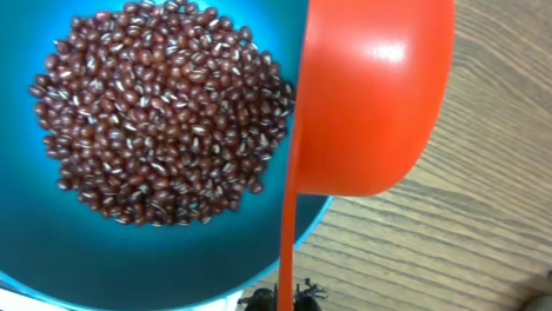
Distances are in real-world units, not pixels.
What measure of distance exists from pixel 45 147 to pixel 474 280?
283mm

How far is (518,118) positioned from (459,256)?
108 millimetres

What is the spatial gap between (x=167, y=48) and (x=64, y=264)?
0.111 m

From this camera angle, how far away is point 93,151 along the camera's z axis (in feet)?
0.631

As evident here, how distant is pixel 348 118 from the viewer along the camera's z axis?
0.092m

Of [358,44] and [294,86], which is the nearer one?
[358,44]

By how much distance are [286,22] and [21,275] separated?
0.512ft

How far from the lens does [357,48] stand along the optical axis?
0.290ft

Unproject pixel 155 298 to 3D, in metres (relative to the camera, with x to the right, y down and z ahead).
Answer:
(-0.048, 0.058, 0.154)

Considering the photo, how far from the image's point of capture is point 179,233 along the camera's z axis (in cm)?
20.3

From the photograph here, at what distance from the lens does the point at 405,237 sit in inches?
10.24

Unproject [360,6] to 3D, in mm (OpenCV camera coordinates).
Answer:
(20, -34, 88)

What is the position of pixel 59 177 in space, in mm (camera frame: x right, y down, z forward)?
(-108, 11, 194)

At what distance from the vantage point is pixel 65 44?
193 mm

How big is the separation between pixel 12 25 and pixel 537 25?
32.3cm

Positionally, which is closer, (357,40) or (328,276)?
(357,40)

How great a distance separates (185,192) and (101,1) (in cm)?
10.4

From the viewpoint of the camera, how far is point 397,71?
0.089 meters

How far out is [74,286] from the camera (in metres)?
0.153

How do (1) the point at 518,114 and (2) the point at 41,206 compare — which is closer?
(2) the point at 41,206

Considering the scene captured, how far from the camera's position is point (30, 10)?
17.8 cm

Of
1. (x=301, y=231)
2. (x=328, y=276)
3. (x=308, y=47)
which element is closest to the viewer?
(x=308, y=47)

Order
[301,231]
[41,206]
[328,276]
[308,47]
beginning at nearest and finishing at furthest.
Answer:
[308,47] < [301,231] < [41,206] < [328,276]
